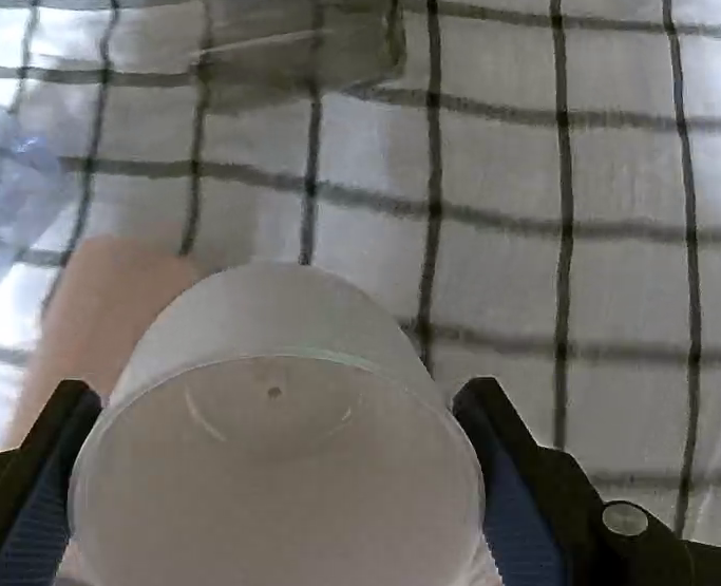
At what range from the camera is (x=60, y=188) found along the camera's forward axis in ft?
0.921

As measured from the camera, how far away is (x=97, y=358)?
22.0cm

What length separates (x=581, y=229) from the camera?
0.881 feet

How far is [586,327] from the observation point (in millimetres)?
260

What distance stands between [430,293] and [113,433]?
0.192 m

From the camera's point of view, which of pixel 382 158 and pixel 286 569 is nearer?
pixel 286 569

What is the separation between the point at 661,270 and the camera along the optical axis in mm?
260

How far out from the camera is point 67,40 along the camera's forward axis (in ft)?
1.068

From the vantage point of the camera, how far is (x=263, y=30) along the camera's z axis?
1.006ft

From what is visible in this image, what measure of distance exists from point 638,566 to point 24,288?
30.3 cm

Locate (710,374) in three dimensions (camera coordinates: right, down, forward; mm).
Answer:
(150, 38, 248)

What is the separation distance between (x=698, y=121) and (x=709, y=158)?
1.9cm

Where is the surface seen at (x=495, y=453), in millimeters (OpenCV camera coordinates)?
(21, 25, 96)

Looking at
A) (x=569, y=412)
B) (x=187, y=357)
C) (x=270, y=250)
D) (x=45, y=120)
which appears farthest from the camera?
(x=45, y=120)

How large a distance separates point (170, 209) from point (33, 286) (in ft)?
0.269

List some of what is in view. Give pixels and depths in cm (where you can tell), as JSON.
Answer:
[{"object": "white cup", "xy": [277, 497]}, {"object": "checked cloth", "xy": [584, 235], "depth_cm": 26.8}]

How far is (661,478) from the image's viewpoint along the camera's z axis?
0.794 ft

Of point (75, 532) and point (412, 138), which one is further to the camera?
point (412, 138)
